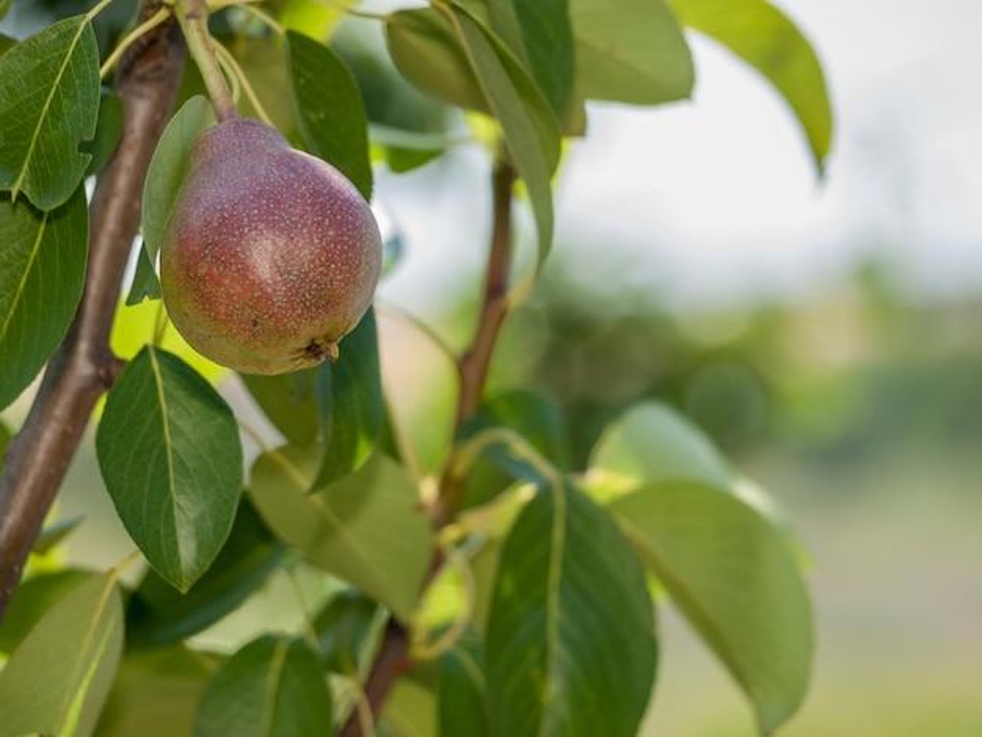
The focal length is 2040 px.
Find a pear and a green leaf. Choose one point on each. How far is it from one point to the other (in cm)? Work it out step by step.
Pear: at (267, 251), depth: about 52.8 cm
Green leaf: at (171, 464), depth: about 60.5 cm
Offset across the image: about 6.9 cm
Depth offset = 60.5 - 52.8 = 7.7 cm
Total distance = sqrt(offset across the image^2 + depth offset^2) = sqrt(6.9^2 + 7.7^2) = 10.3 cm
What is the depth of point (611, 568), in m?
0.78
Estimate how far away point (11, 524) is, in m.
0.65
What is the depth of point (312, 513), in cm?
76.5
